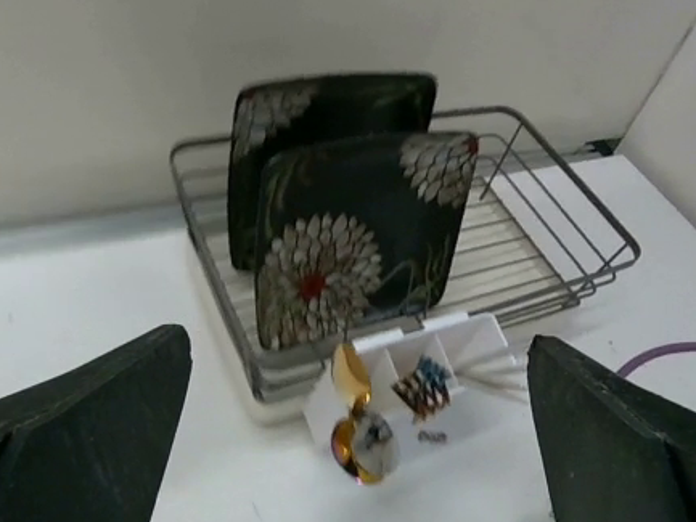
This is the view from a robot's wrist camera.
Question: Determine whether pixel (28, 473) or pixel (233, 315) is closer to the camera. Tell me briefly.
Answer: Pixel (28, 473) is nearer.

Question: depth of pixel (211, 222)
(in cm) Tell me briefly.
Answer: It's about 66.4 cm away.

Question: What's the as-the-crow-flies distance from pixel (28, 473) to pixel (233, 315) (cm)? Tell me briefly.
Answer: My estimate is 43.6 cm.

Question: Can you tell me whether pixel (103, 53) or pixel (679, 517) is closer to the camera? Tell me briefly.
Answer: Looks like pixel (679, 517).

